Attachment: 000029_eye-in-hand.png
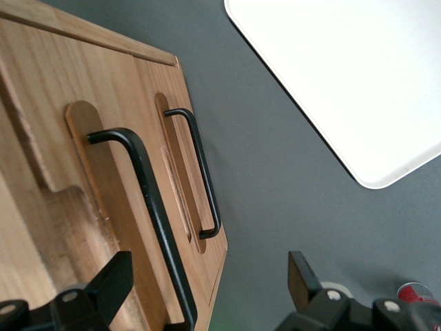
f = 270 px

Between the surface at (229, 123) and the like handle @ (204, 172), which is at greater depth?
The surface at (229, 123).
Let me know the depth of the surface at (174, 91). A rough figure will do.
361 mm.
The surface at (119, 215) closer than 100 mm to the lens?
No.
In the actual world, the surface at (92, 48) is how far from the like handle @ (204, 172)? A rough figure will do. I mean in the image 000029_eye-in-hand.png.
176 mm.
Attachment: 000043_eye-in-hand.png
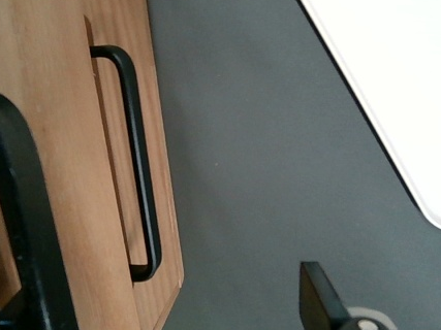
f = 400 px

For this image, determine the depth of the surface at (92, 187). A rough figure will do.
211 mm.
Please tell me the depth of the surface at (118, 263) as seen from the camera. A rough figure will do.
228 mm.
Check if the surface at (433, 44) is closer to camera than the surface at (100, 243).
No.
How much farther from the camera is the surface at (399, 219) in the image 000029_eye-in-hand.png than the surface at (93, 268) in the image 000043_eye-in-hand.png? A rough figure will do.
229 mm.
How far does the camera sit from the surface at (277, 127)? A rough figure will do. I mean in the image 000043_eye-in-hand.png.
368 mm.
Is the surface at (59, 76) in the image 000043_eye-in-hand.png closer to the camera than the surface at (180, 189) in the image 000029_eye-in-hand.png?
Yes.
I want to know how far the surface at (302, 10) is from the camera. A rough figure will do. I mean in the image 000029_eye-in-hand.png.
370 mm.
